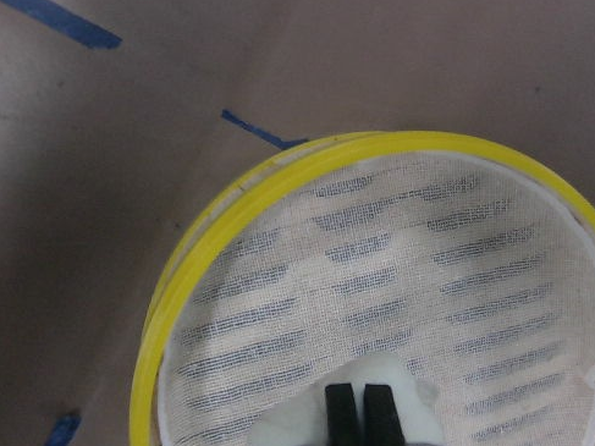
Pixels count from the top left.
By my estimate, the spot at pixel [264, 224] is 224 mm from the camera.
In camera coordinates, the spot at pixel [45, 196] has a depth of 248 mm.
Behind the spot at pixel [390, 142], at a greater camera distance, sits the spot at pixel [147, 60], by 49 mm.
Measured from the camera, the spot at pixel [298, 424] is 157 mm away.
From where the picture was taken, the spot at pixel [358, 332] is about 246 mm away.
The distance separating the spot at pixel [264, 224] and the spot at pixel [390, 142] is roughly 60 mm.
Looking through the camera, the spot at pixel [43, 396] is about 259 mm away.
